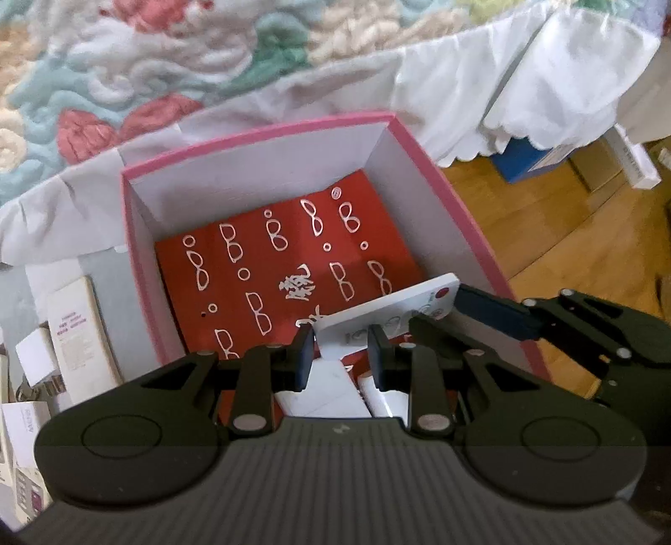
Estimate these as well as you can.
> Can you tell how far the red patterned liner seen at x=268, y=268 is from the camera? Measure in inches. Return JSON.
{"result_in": 9.6}
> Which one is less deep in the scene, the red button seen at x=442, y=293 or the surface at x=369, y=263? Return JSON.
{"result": "red button seen at x=442, y=293"}
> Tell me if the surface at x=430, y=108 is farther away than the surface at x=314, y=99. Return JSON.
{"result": true}
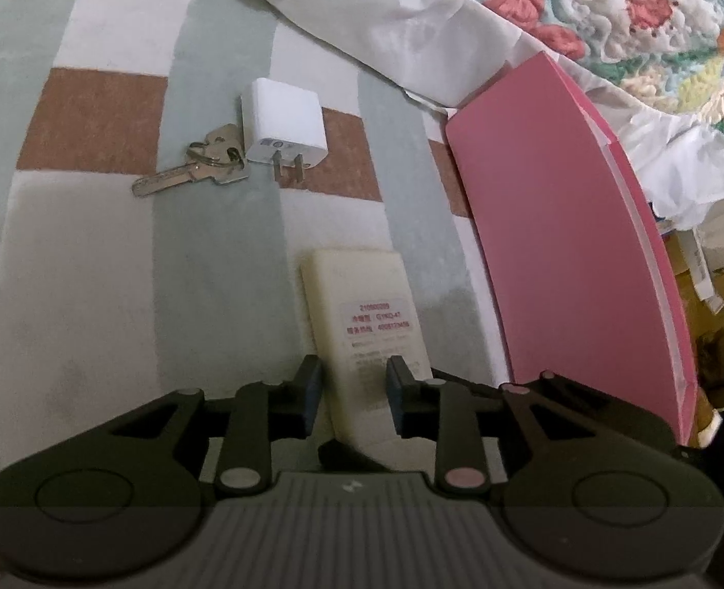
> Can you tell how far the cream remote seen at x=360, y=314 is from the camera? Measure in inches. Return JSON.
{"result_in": 6.9}
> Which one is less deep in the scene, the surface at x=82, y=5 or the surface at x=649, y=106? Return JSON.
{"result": "surface at x=82, y=5"}
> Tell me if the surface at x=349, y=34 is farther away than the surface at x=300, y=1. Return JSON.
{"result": true}
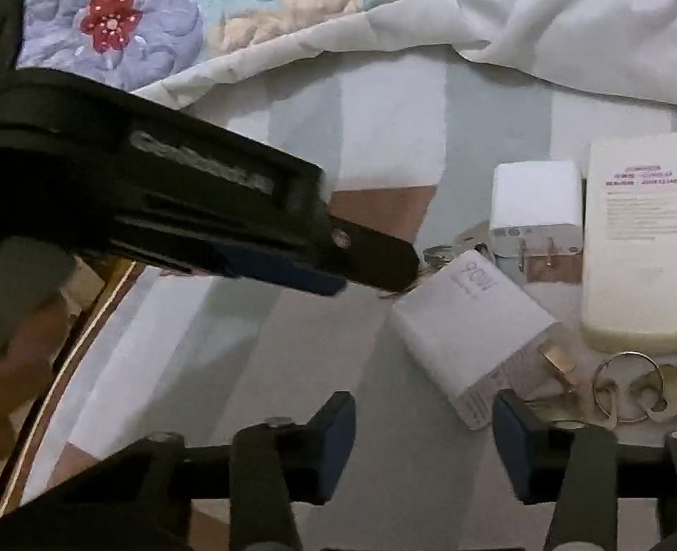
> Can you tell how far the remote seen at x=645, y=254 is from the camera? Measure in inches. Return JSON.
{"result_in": 7.3}
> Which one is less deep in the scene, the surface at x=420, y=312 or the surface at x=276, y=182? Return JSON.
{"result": "surface at x=276, y=182"}
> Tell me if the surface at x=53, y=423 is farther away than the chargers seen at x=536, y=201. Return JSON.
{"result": true}
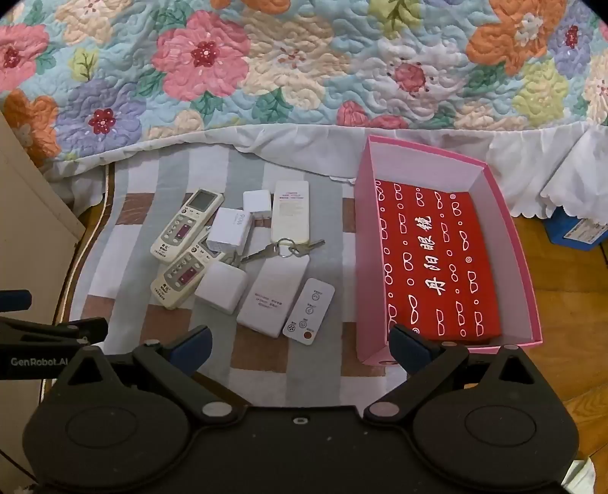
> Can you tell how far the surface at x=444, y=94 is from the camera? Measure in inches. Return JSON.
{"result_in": 10.9}
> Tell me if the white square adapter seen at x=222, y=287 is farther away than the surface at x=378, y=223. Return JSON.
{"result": true}
